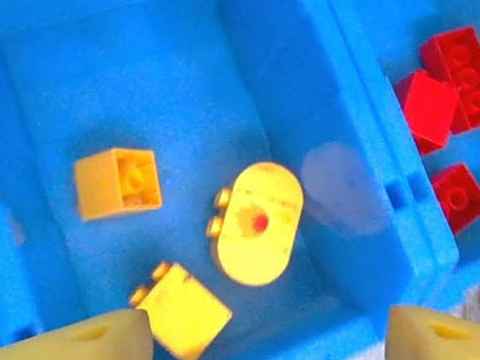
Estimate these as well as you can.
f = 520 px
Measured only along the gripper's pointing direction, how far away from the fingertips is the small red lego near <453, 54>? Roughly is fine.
26 centimetres
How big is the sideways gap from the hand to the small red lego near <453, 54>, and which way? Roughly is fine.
12 centimetres right
